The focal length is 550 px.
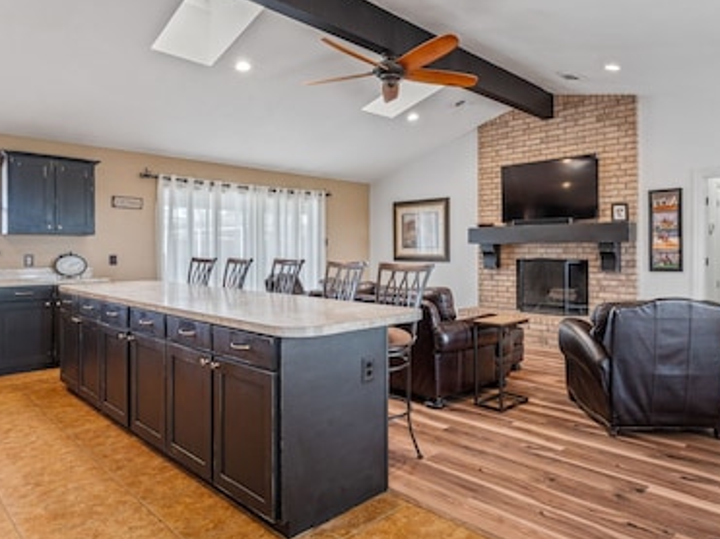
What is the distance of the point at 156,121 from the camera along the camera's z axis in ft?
19.9

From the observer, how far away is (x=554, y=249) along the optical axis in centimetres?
700

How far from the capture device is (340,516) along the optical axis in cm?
259

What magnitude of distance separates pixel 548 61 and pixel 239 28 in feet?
9.14

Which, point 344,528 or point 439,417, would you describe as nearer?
point 344,528

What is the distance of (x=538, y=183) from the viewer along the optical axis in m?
6.99

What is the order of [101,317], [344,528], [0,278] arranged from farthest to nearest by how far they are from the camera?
[0,278]
[101,317]
[344,528]

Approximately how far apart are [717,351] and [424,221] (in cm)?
557

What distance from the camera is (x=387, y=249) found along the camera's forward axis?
9219 mm

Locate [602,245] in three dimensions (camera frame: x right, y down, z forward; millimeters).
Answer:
(2938, -297, 6410)

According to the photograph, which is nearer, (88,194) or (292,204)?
(88,194)

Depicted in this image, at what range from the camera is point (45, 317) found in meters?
5.72

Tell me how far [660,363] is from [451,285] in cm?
487

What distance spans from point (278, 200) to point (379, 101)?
95.9 inches

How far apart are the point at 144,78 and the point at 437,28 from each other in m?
2.68

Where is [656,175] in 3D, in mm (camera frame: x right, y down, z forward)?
(3391, -1075, 5977)

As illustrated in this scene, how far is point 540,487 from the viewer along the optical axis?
282 cm

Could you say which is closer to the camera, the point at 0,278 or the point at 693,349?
the point at 693,349

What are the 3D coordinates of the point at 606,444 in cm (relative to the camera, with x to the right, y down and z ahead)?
(155, 110, 337)

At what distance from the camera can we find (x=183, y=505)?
2.78 m

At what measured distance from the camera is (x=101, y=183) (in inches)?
260

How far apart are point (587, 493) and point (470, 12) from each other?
328cm

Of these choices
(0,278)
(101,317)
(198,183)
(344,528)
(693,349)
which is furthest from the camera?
(198,183)
